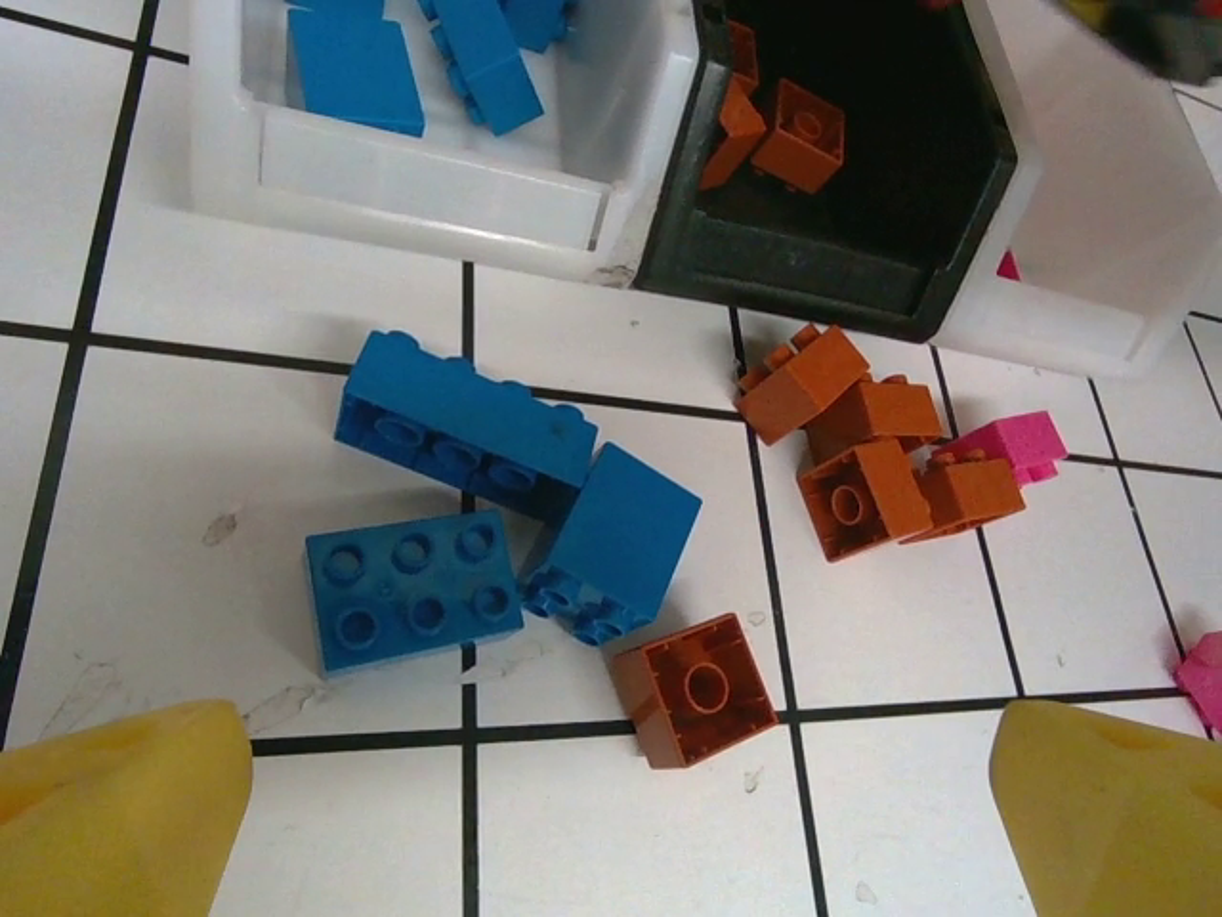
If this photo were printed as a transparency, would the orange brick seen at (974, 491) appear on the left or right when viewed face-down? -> left
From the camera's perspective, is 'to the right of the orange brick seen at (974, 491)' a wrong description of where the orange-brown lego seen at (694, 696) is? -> yes
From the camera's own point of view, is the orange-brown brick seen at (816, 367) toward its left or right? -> right
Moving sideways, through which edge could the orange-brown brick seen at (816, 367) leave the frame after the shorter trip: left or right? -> right
